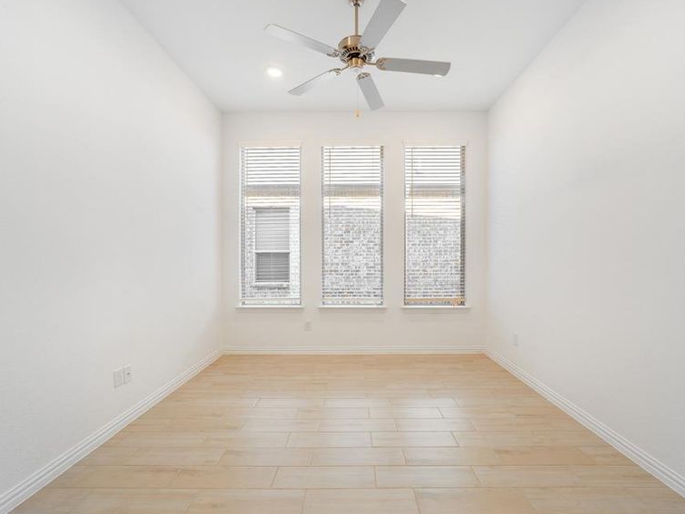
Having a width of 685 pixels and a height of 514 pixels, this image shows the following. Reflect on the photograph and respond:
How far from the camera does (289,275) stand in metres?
4.33

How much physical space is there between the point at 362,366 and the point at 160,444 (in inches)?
80.2

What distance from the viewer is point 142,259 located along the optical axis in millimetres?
2717

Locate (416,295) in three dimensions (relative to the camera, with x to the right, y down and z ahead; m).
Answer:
(0.91, 0.48, 4.25)

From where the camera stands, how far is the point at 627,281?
2.03m

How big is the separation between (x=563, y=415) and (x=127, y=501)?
2.81 meters

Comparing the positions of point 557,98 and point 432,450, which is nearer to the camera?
point 432,450

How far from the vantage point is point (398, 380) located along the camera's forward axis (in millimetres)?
3341

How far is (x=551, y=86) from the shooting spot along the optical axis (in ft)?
9.25

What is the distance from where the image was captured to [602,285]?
7.35ft

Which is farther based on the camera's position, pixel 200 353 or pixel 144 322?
pixel 200 353

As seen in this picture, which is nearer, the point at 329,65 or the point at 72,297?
the point at 72,297

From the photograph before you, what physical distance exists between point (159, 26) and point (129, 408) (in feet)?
9.38

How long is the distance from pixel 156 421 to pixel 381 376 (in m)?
1.93

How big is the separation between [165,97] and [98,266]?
165 centimetres

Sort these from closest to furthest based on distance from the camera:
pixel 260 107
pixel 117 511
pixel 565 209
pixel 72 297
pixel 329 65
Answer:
1. pixel 117 511
2. pixel 72 297
3. pixel 565 209
4. pixel 329 65
5. pixel 260 107

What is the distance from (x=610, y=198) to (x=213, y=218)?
12.2 ft

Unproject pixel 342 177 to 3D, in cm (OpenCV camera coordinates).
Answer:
(1, -99, 428)

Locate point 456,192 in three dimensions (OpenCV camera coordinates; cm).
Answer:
(141, -80, 425)

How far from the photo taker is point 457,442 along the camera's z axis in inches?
86.9

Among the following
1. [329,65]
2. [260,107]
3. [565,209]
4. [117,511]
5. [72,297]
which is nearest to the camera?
[117,511]

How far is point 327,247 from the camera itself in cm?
429

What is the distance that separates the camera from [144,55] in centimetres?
274
